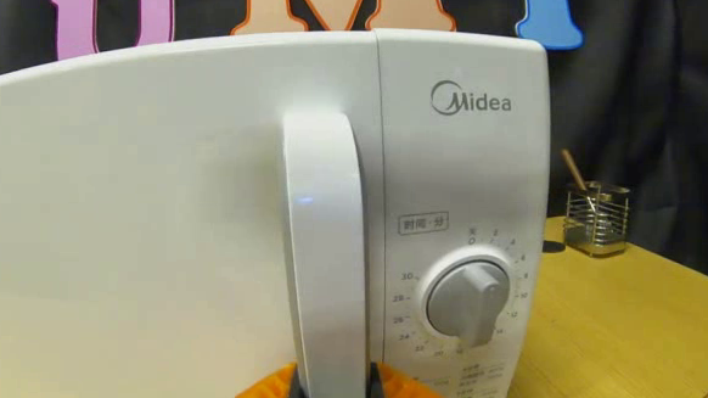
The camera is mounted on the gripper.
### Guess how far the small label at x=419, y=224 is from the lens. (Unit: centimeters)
Depth: 13.8 centimeters.

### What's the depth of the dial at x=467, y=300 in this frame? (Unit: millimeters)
Roughly 143 millimeters.

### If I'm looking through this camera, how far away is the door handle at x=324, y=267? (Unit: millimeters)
That's 104 millimeters.

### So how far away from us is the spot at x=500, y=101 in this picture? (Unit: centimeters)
The depth is 13.3 centimeters.

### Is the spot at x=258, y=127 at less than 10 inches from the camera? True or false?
True.

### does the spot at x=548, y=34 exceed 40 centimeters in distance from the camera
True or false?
True.

